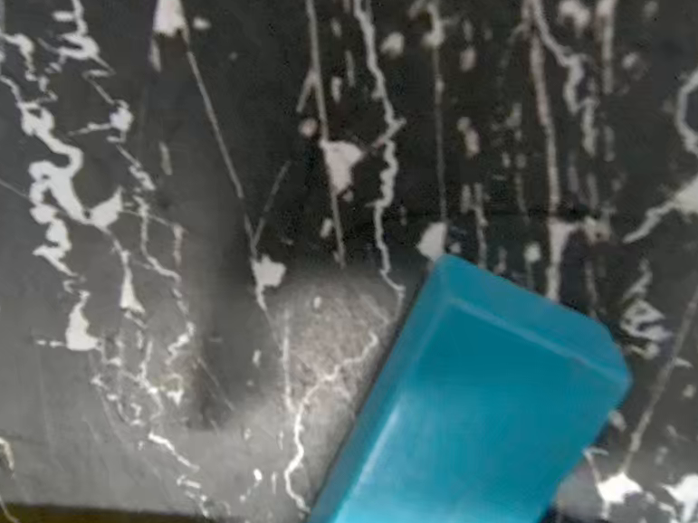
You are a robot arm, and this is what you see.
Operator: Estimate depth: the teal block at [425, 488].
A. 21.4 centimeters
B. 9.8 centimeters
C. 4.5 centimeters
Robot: B. 9.8 centimeters
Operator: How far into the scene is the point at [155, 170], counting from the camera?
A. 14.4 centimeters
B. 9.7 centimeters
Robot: B. 9.7 centimeters
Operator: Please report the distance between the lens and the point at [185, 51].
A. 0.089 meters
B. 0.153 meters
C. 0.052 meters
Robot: A. 0.089 meters
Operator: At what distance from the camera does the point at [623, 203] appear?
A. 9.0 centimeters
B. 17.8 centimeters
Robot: A. 9.0 centimeters
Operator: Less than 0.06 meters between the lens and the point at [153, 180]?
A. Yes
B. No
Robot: B. No
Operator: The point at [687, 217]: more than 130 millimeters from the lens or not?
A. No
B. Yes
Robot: A. No
